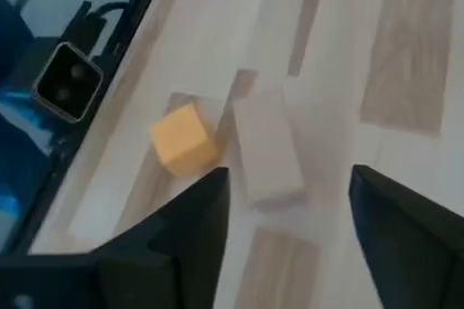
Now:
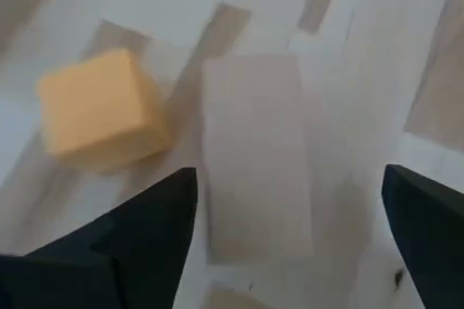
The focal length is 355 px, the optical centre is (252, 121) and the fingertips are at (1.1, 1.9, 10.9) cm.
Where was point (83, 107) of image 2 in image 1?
[174, 137]
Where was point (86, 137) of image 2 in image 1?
[177, 152]
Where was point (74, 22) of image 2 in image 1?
[156, 96]
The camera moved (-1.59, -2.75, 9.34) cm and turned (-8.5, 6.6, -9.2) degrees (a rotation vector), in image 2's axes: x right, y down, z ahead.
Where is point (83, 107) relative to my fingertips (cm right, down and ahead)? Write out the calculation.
Match in image 1: (174, 137)
Lens distortion: small
Without the rotation = (174, 137) rotated by (8.5, -6.6, 9.2) degrees = (132, 67)
Parallax in x = 132 - 83 = 49 px
Pixels from centre = 132 - 252 = -120 px
Depth = (focal length * move right - pixels from centre * move ahead) / parallax = (355 * (-1.59) - (-120) * 9.34) / 49 = (-564.45 - (-1120.8)) / 49 = 556.35 / 49 = 11.4 cm
Right of the camera = (x - centre x) * depth / focal length = (83 - 252) * 11.4 / 355 = -5.4 cm
Down from the camera = (y - centre y) * depth / focal length = (107 - 121) * 11.4 / 355 = -0.4 cm
From the fingertips = (right, down, depth) - fingertips = (-5.4, -0.4, 11.4) - (1.1, 1.9, 10.9) = (-6.5, -2.3, 0.5) cm
Would closing now pinch that exact spot? no
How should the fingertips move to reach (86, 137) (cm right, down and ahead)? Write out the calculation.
Match in image 1: (177, 152)
Lens distortion: small
Without the rotation = (177, 152) rotated by (8.5, -6.6, 9.2) degrees = (133, 83)
Parallax in y = 83 - 137 = -54 px
Pixels from centre = 83 - 121 = -38 px
Depth = (focal length * move down - pixels from centre * move ahead) / parallax = (355 * (-2.75) - (-38) * 9.34) / (-54) = (-976.25 - (-354.92)) / (-54) = -621.33 / (-54) = 11.5 cm
Right of the camera = (x - centre x) * depth / focal length = (86 - 252) * 11.5 / 355 = -5.4 cm
Down from the camera = (y - centre y) * depth / focal length = (137 - 121) * 11.5 / 355 = 0.5 cm
From the fingertips = (right, down, depth) - fingertips = (-5.4, 0.5, 11.5) - (1.1, 1.9, 10.9) = (-6.5, -1.4, 0.6) cm
Would closing now pinch that exact spot? no
